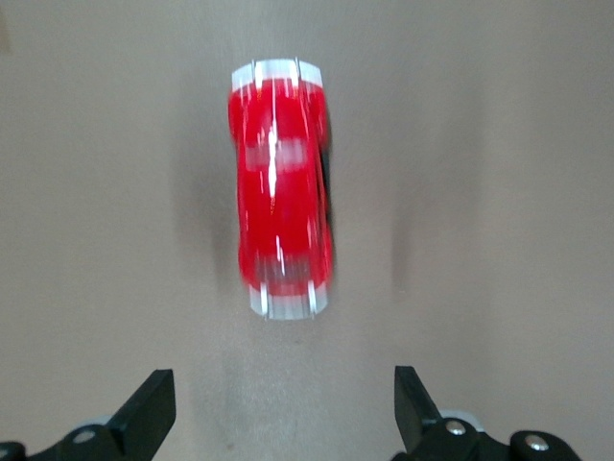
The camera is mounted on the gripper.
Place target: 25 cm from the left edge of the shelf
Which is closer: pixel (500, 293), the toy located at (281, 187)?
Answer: toy located at (281, 187)
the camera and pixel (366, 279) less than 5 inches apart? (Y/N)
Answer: N.
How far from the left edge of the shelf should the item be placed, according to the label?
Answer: It should be placed 25 cm from the left edge of the shelf.
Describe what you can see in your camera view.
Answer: A shiny red toy car with silvery-white ends sits on a plain greyish-beige surface, looking slightly blurred. Two black gripper fingers reach in from the bottom corners. Soft shadows or reflections streak the surface, and little else is in view.
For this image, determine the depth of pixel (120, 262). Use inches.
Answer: 7.6
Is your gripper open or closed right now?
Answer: Your gripper is open, with its two fingers spread well apart.
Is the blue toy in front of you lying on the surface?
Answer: It's red, not blue.
